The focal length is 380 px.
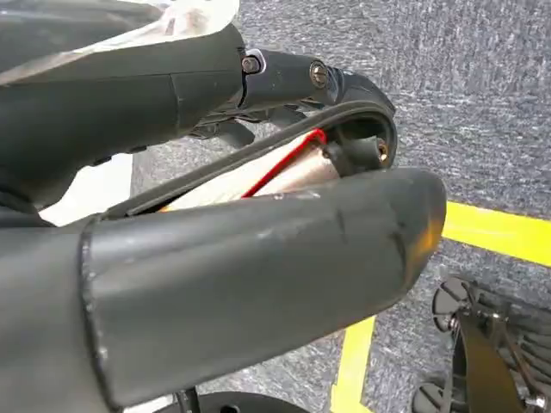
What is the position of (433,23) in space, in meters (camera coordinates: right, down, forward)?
(0.250, -0.289, 0.580)

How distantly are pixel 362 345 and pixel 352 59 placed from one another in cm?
53.6

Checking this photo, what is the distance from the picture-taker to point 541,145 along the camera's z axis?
47.4 centimetres

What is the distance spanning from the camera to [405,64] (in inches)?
24.27

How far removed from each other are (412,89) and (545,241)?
302mm

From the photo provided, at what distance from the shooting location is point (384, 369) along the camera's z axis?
0.656 metres

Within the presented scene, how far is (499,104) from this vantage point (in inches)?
20.10

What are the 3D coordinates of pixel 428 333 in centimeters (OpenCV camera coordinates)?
(24.9, 20.7, 59.7)

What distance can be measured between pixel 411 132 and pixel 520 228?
0.221 metres

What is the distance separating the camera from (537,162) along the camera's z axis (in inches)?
18.81

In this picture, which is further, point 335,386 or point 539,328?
point 335,386

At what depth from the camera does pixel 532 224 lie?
483 millimetres

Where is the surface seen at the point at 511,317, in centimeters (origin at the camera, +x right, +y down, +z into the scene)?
(32.0, 15.1, 49.0)

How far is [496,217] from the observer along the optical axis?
1.693ft

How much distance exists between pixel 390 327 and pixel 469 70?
1.428ft

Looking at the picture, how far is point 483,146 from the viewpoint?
52.8 cm

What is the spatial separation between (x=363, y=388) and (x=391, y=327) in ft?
0.460

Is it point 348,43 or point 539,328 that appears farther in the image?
point 348,43

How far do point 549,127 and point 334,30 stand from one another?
42.7cm

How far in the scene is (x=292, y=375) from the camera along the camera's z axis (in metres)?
0.829

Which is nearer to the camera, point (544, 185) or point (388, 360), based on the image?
point (544, 185)
